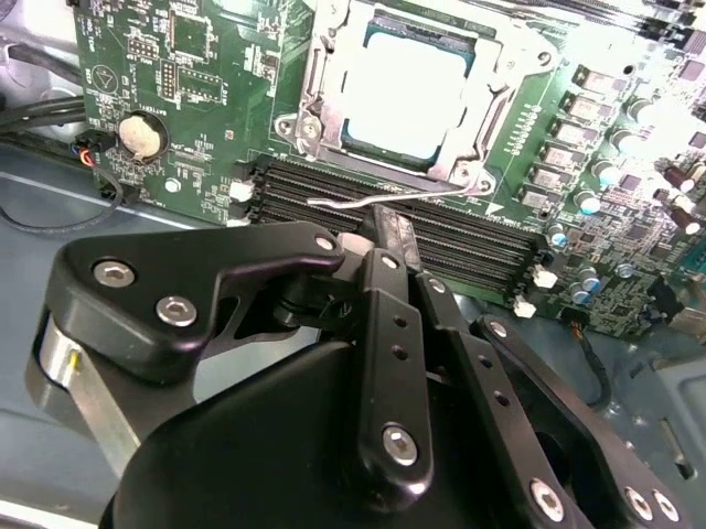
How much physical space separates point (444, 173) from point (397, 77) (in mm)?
46

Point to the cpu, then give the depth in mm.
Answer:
(408, 93), 176 mm

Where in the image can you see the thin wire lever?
(386, 198)

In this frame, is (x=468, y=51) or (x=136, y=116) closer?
(x=468, y=51)

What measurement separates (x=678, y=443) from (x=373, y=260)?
5.76 inches

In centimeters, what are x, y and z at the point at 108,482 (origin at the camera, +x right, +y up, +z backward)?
(-6.7, -6.1, -11.9)

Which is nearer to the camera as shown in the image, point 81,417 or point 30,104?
point 81,417

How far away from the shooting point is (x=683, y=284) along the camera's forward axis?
0.210 meters

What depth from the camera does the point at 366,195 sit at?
0.211 meters

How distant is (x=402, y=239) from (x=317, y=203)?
0.263 ft

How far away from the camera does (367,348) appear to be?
82mm

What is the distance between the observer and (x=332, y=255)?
0.114 metres

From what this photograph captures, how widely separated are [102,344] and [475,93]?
0.159 m

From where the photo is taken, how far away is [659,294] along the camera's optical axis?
213mm

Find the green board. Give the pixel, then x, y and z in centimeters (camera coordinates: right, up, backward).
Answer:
(200, 66), at (-6.6, 8.5, -18.9)

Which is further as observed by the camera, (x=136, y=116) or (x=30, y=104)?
(x=30, y=104)

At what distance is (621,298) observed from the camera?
0.226 m

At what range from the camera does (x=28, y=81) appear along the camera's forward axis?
0.726 ft

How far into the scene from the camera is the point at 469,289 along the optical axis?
0.235 metres

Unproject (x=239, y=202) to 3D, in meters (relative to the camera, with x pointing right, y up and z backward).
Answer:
(-0.053, 0.028, -0.207)
